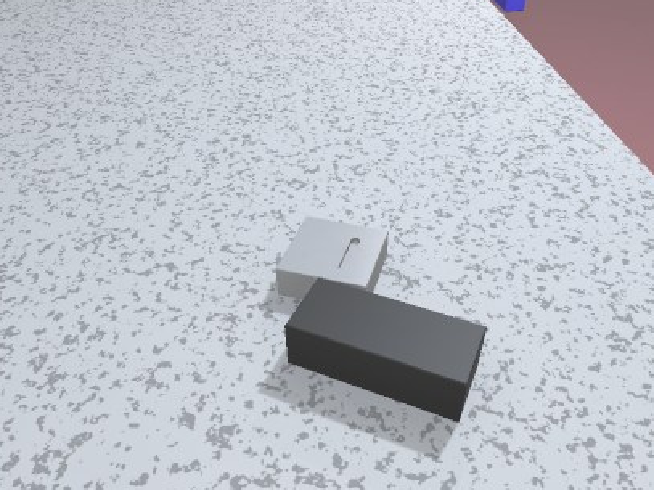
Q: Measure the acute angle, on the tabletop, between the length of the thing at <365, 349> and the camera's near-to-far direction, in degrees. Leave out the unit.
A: 65
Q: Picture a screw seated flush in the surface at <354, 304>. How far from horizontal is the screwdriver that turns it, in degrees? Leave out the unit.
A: 90
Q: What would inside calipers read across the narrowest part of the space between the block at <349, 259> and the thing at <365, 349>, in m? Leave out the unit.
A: 0.010
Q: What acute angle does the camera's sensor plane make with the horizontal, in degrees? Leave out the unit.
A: 51
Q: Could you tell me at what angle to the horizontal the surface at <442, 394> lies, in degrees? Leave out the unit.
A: 90
